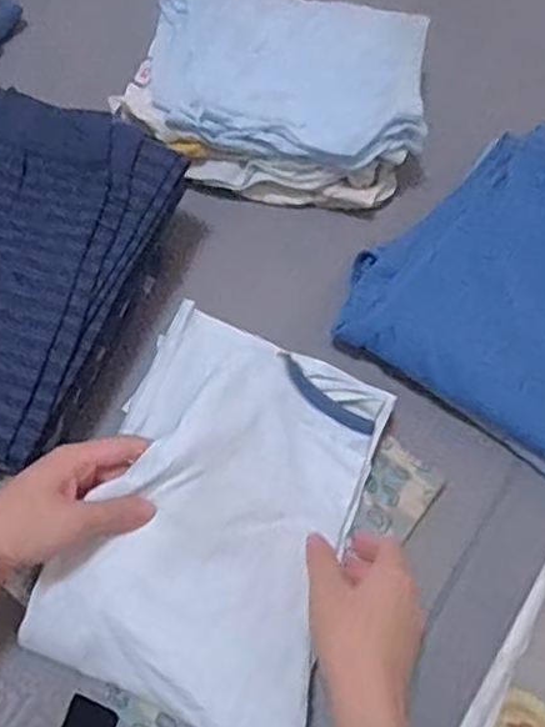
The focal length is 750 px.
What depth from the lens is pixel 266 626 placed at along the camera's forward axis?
1.585ft

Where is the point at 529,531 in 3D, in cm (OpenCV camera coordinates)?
(18.0, 11.7, 56.9)

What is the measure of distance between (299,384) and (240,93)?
0.275 metres

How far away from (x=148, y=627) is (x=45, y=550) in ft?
0.283

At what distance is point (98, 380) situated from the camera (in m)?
0.563

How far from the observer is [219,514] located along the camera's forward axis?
0.470 m

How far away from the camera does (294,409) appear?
522mm

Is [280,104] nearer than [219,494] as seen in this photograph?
No

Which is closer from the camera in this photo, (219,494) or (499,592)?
(219,494)

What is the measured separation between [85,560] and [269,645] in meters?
0.126

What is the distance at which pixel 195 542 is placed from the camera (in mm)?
463

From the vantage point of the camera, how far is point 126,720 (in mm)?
487

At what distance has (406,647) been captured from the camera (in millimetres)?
419

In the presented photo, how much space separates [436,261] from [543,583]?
0.244 meters

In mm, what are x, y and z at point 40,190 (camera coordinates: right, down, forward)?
(-168, -126, 515)

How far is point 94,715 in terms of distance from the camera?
0.484 metres

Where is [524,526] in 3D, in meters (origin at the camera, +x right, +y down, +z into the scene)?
(0.176, 0.113, 0.569)

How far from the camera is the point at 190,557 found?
0.463m

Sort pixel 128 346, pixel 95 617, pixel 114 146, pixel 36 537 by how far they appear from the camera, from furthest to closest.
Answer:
pixel 128 346 > pixel 114 146 > pixel 95 617 > pixel 36 537

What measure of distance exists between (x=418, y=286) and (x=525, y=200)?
124 millimetres

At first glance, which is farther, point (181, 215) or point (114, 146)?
point (181, 215)

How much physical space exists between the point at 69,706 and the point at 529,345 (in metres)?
0.409

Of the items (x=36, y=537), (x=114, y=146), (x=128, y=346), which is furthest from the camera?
(x=128, y=346)
